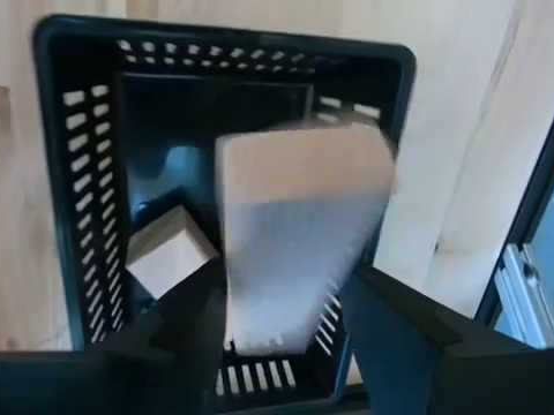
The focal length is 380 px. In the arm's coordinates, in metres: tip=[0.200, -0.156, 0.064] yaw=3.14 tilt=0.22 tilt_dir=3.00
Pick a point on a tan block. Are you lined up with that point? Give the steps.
Tan block: at (299, 231)
Going straight down, the gripper lands at: (287, 275)
Error right in the picture ≈ -0.006 m (measured parallel to the ground, though from here the point appears right of the landing spot)
Error up in the picture ≈ 0.026 m
Picture right, in the arm's axes = (cos(yaw), sin(yaw)) = (cos(3.14), sin(3.14)) = (-1.000, 0.002)
Picture up, in the arm's axes = (-sin(yaw), cos(yaw)) = (-0.002, -1.000)
Move = error right × picture right + error up × picture up = -0.006 × (-1.000, 0.002) + 0.026 × (-0.002, -1.000) = (0.006, -0.026) m
New position = tip + move = (0.200, -0.156) + (0.006, -0.026) = (0.206, -0.182) m
Length of the move = √(0.006² + (-0.026)²) = 0.027 m
Lined up (within 0.02 m)? 0.027 ≥ 0.02, so no
